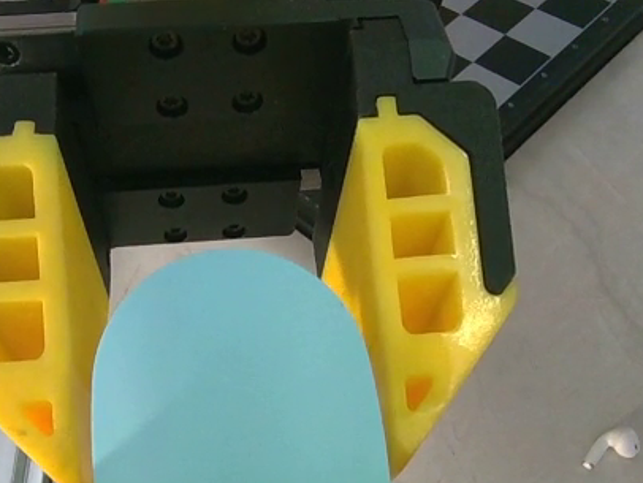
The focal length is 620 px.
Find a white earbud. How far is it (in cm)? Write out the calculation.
Location: (607, 441)
Edges: (586, 453), (638, 439)
Span in the image = √((638 − 586)² + (453 − 439)²) = 54 px
Real span ≈ 2.8 cm
Depth = focal length × real span ÷ span in the image = 620 × 2.8 ÷ 54 = 32.1 cm
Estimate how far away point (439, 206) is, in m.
0.106
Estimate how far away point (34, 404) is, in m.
0.100
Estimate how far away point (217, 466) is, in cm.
8.1
